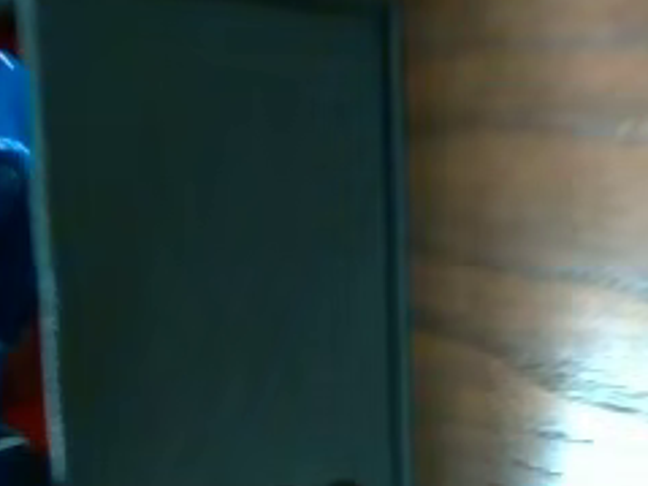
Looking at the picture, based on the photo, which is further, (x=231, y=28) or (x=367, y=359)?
(x=367, y=359)

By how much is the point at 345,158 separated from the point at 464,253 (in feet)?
0.097

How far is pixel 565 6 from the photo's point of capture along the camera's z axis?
0.147 m

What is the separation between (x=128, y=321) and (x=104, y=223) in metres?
0.014

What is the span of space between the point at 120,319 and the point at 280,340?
3.3 cm

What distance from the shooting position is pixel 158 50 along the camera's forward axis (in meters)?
0.121

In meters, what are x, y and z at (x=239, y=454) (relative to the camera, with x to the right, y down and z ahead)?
(-0.013, 0.033, 0.137)

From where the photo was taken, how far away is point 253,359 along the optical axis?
13.9cm

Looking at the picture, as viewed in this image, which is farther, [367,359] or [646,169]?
[367,359]

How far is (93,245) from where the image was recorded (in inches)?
4.50

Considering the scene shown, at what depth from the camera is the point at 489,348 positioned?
0.164 m

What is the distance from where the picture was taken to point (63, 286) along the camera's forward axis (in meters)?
0.111

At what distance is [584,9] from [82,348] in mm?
96

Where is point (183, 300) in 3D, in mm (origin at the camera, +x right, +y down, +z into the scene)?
(-20, 8, 126)

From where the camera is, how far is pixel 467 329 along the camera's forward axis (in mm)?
166

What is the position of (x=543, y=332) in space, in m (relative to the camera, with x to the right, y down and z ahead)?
(0.039, 0.016, 0.156)

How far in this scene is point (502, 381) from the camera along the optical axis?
0.533 feet

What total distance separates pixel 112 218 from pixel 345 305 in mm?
53

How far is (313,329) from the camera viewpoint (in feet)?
0.492

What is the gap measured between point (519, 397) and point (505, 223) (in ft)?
0.104
